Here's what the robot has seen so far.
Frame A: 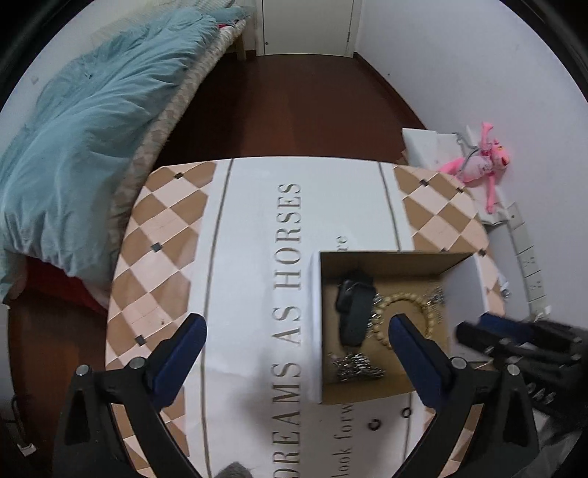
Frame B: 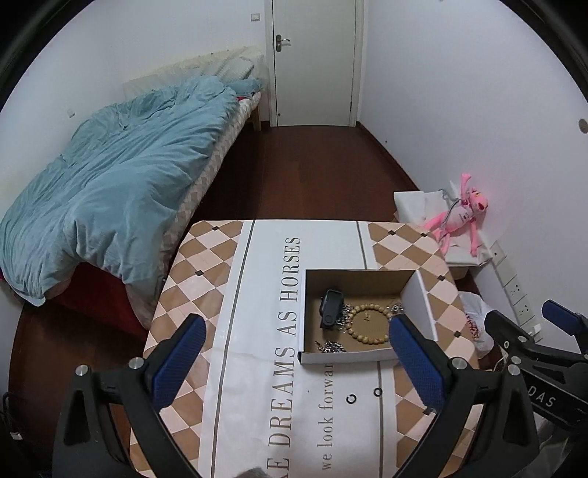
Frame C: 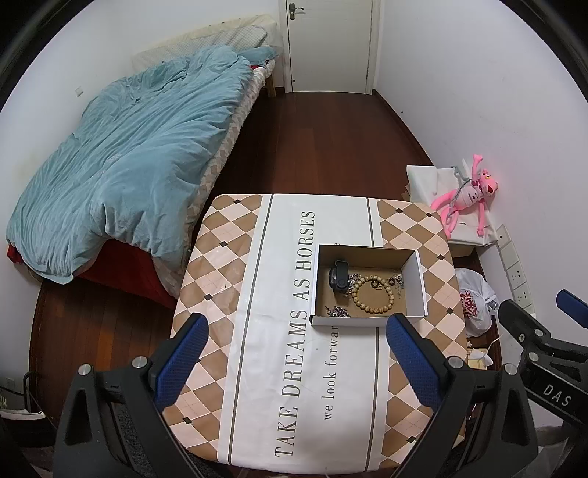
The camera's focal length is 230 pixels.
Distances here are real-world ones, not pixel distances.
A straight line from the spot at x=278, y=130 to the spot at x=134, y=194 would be 1.40 m long.
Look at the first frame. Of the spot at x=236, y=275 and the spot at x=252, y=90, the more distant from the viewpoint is the spot at x=252, y=90.
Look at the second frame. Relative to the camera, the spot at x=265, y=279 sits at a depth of 0.39 m.
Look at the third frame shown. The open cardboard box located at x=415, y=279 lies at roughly 0.34 m from the camera.
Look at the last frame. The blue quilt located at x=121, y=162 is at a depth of 0.39 m.
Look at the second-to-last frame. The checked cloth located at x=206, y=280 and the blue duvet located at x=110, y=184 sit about 0.31 m from each other.
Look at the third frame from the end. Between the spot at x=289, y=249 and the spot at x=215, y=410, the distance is 0.20 m.
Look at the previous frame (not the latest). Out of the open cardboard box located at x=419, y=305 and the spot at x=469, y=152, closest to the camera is the open cardboard box located at x=419, y=305.
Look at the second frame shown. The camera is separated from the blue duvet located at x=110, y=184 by 0.35 m.
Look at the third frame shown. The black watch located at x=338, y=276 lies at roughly 0.35 m from the camera.
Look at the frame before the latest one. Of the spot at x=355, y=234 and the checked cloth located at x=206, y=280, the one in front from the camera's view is the checked cloth located at x=206, y=280.
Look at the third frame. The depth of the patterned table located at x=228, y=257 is 0.44 m.
